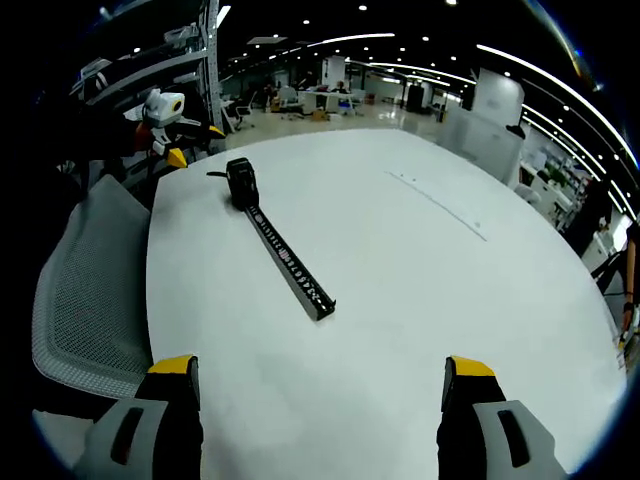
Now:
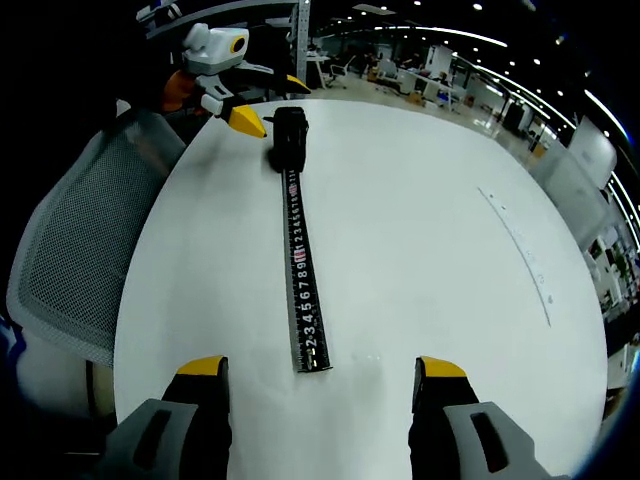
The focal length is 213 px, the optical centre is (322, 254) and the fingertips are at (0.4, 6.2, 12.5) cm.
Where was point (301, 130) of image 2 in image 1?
[251, 176]
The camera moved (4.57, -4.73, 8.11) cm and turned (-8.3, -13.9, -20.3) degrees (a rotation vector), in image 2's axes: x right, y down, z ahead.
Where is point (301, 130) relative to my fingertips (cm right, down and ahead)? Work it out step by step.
Match in image 1: (251, 176)
Lens distortion: too large to triangulate
Depth by eye ~ 24.4 cm
Right of the camera ~ -2.7 cm
Down from the camera ~ -16.2 cm
Offset = (right, down, depth) - fingertips = (-2.7, -16.2, 24.4) - (0.4, 6.2, 12.5) = (-3.1, -22.4, 11.9) cm
Between the fingers? no
